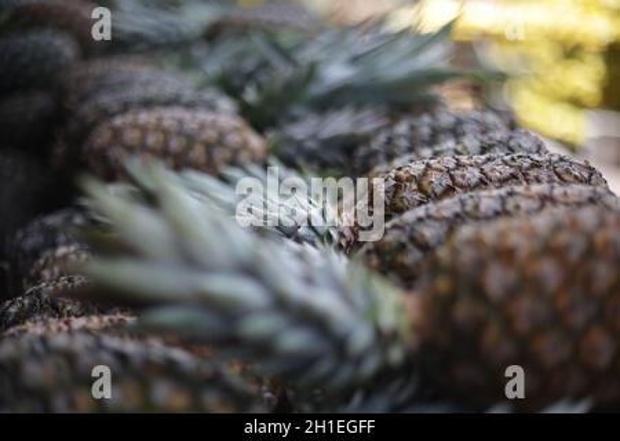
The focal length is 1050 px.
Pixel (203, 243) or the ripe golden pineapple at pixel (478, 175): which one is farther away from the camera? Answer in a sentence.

The ripe golden pineapple at pixel (478, 175) sits farther back.

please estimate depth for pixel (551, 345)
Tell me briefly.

Somewhere near 60.5 centimeters.

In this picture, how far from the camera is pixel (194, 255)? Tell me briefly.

Somewhere near 57.3 centimeters.

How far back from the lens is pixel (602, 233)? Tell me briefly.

Looks like 61.7 centimeters.

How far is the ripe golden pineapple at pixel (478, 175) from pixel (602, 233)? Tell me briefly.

Close to 16.8 centimeters.

